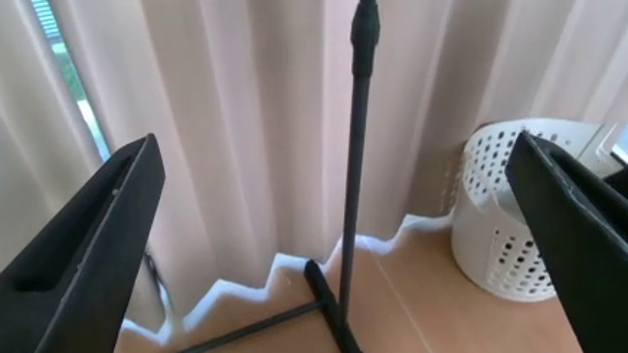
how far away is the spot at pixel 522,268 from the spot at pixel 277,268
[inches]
24.5 in.
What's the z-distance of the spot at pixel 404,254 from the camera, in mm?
1346 mm.
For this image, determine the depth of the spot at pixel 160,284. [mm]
1061 mm.
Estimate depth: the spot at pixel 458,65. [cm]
101.5 cm.
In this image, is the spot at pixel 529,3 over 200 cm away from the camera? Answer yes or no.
No.
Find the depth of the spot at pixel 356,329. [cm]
118.7 cm.
